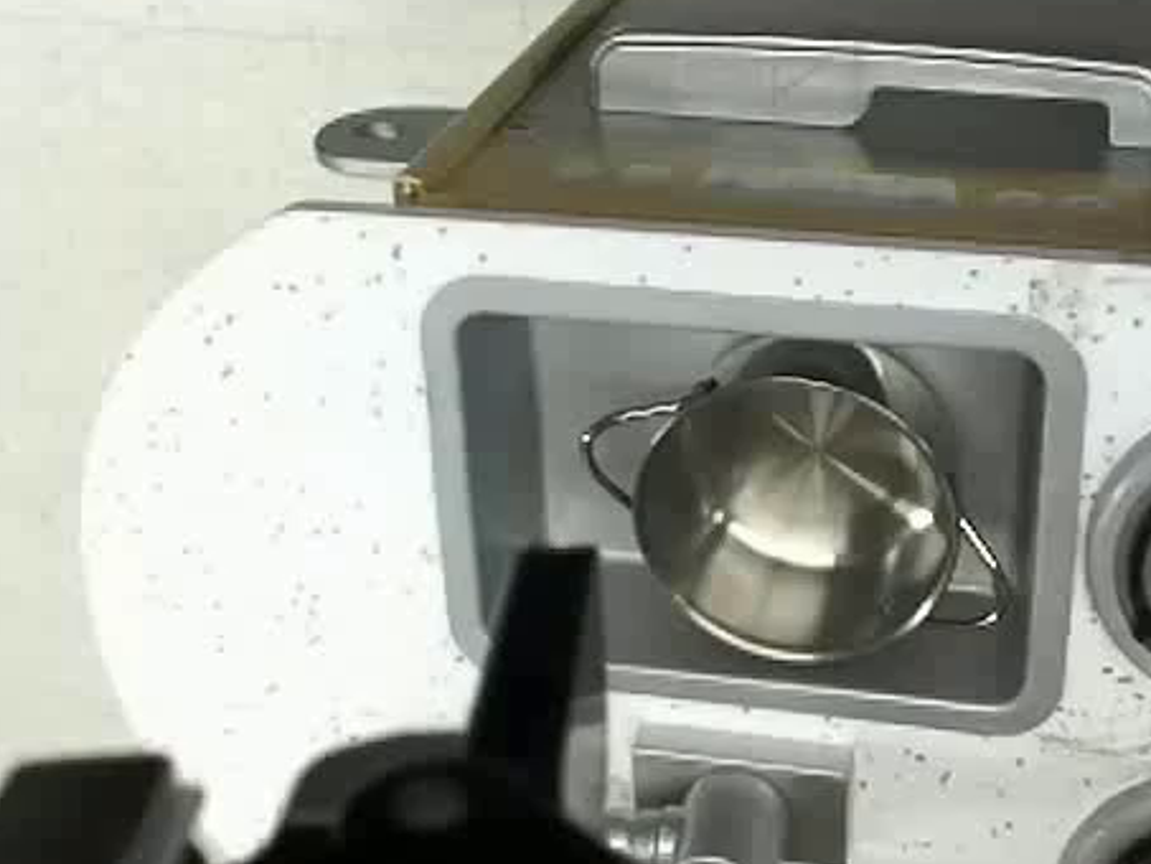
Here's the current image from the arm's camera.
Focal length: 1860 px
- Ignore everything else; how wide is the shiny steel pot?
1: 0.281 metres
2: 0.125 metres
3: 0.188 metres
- 2
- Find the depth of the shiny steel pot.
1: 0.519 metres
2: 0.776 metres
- 2
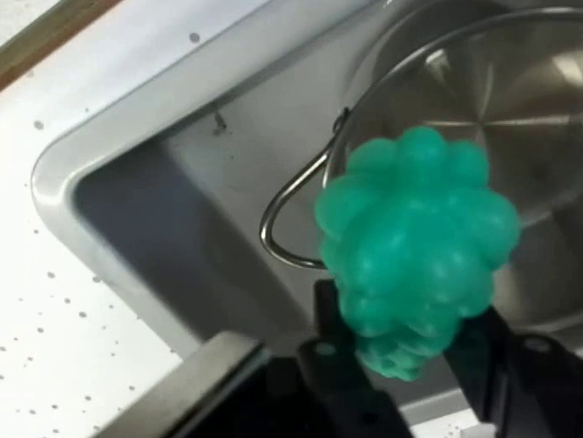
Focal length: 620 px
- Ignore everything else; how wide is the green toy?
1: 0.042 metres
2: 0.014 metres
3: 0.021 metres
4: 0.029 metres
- 1
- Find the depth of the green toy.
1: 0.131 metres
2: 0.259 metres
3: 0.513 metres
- 1
